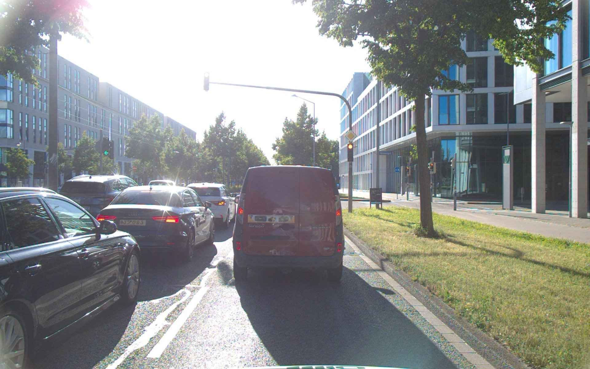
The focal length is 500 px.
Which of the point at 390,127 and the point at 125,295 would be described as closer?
the point at 125,295

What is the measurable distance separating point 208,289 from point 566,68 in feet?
83.5

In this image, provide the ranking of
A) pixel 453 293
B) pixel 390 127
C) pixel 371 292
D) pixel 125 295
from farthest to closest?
pixel 390 127 → pixel 371 292 → pixel 453 293 → pixel 125 295

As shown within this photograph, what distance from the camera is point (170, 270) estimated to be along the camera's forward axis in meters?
8.69

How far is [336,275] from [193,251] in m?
3.21

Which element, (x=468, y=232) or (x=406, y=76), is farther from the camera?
(x=468, y=232)

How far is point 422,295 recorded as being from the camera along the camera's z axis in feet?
22.2

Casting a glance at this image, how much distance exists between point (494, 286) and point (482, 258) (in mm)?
2736

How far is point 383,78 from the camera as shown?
46.8 feet

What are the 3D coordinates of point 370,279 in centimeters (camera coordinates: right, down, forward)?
(117, 153, 816)

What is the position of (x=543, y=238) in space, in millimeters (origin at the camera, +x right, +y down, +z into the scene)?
(7314, 1621, 14921)

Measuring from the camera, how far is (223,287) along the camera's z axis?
748 centimetres

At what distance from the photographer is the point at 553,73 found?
89.7 ft

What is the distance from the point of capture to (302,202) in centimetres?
746

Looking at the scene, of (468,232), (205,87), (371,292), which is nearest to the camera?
(371,292)

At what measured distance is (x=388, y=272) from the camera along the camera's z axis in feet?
29.3

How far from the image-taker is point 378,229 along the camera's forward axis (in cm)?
1468

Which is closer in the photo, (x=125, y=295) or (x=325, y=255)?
(x=125, y=295)

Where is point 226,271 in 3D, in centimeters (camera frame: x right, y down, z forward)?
(-127, 149, 864)

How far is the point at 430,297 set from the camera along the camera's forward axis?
21.0 ft

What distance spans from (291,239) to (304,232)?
22 centimetres

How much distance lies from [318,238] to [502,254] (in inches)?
184

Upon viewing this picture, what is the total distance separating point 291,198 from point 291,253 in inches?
31.2
